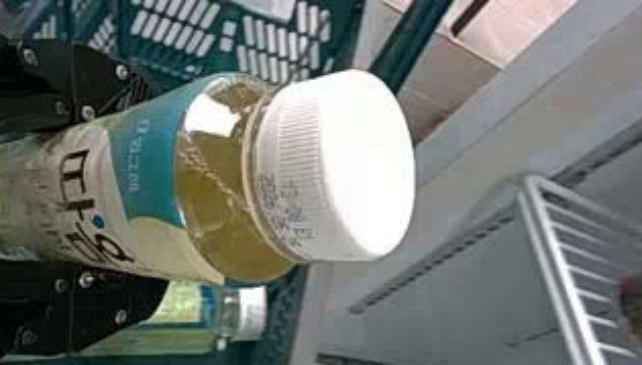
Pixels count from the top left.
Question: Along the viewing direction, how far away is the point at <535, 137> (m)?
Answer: 0.307 metres.

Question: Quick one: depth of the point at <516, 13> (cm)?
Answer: Estimated at 150.4 centimetres.

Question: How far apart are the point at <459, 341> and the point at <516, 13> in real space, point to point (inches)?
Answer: 49.8 inches

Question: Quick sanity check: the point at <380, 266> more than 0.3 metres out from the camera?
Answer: Yes

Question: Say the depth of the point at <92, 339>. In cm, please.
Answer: Roughly 13.1 centimetres from the viewpoint.

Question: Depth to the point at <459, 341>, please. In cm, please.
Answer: Estimated at 64.1 centimetres.

